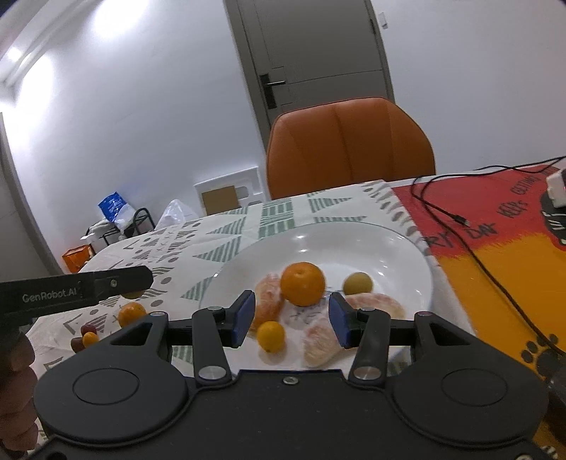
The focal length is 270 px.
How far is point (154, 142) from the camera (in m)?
1.562
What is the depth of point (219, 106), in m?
1.466
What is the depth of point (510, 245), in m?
0.235
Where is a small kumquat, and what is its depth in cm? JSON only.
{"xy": [270, 335], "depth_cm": 19.3}
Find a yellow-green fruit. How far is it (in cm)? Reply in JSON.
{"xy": [358, 282], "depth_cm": 22.1}
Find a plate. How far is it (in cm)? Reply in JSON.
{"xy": [406, 261], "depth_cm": 21.8}
